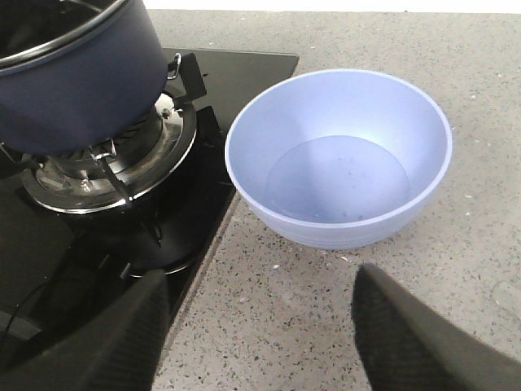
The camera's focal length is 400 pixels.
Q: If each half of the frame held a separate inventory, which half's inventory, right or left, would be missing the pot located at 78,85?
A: Right.
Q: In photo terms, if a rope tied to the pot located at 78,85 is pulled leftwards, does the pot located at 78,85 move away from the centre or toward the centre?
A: Away from the centre.
